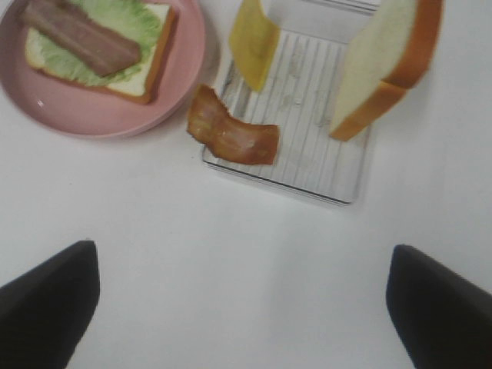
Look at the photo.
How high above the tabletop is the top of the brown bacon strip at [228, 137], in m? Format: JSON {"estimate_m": 0.081}
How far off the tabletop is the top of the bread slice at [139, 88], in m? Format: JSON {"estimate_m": 0.027}
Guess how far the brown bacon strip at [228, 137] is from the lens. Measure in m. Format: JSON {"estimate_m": 0.340}
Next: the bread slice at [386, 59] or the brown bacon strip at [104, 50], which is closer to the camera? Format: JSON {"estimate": "bread slice"}
